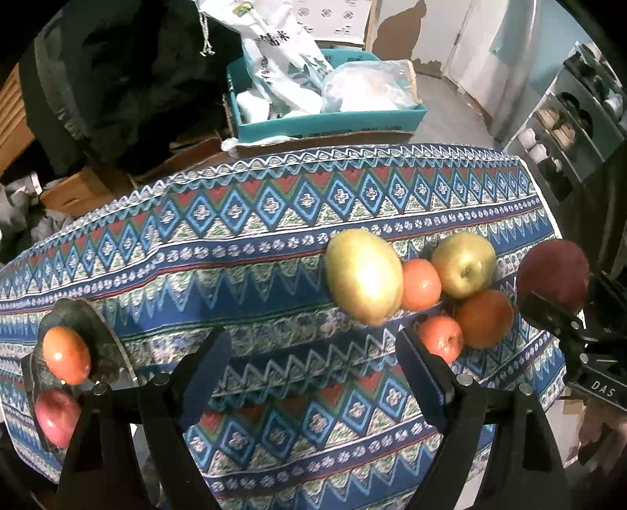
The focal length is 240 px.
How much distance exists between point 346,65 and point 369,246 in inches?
14.04

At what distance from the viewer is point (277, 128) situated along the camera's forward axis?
31.8cm

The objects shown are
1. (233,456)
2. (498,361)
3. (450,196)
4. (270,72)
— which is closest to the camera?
(233,456)

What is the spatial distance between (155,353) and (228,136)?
0.56m

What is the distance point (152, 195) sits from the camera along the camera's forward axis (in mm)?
220

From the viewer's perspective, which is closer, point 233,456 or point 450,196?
point 233,456

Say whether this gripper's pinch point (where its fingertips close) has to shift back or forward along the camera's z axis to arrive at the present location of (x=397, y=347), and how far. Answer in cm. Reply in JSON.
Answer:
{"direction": "back", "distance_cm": 2.2}

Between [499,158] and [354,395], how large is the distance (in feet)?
1.38

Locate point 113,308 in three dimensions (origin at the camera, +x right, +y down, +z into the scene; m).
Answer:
(-0.216, 0.048, 0.192)

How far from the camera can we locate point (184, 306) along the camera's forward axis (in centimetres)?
17.9

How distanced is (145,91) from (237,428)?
0.56 m

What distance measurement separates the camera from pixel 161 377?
6.7 cm

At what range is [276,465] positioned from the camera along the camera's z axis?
5.58 inches

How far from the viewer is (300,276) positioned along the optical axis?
21.7cm

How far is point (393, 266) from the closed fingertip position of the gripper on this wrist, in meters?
0.08

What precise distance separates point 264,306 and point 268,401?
0.08 metres

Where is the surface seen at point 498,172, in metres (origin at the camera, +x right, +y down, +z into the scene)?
(0.303, -0.149, 0.282)

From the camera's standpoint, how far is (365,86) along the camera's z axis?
0.34 meters

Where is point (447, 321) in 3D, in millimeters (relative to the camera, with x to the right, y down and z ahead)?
(116, 49, 178)

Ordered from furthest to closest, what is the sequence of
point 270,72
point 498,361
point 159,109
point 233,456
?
point 159,109 > point 270,72 > point 498,361 > point 233,456

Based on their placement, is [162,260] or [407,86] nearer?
[162,260]

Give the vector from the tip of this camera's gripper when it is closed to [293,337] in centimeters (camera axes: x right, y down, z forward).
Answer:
(-1.5, 2.7, 6.5)

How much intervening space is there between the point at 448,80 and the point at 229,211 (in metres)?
1.85

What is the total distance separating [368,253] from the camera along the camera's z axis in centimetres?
17.0

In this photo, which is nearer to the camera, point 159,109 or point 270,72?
point 270,72

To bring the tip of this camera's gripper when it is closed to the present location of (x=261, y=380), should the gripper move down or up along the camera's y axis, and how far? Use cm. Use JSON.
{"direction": "down", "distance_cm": 5.9}

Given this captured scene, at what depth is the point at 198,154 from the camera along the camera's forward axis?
0.55 metres
